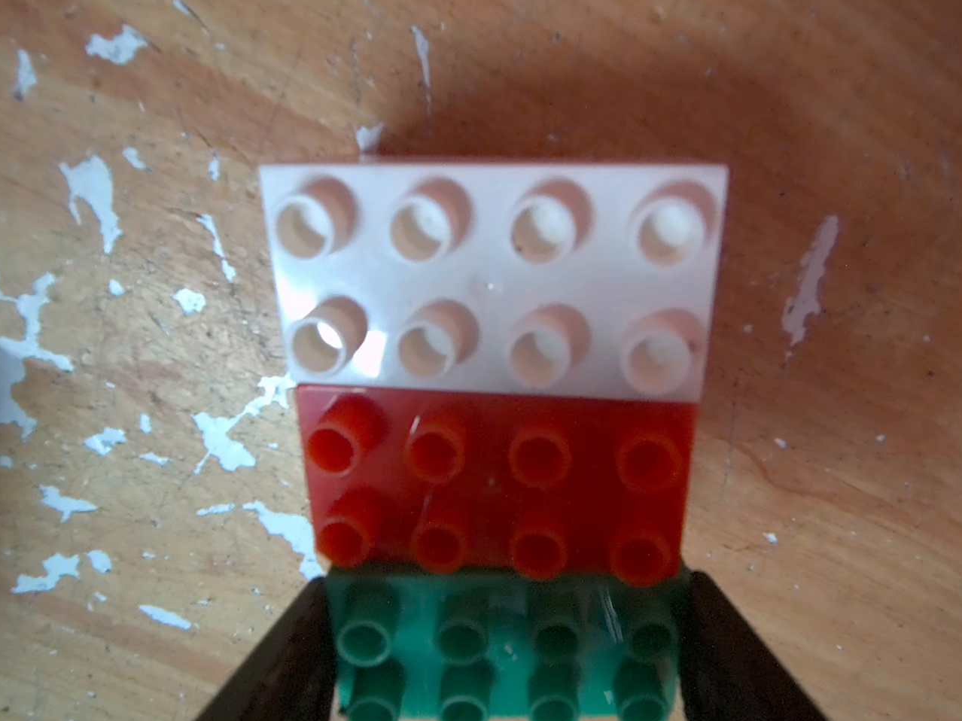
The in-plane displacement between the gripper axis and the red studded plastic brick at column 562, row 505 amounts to 0.8cm right and 2.5cm up.
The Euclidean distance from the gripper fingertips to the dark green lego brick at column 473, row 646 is 1.2cm.
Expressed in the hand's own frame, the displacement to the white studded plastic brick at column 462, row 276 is 0.8cm left, 5.9cm up and 0.7cm forward.
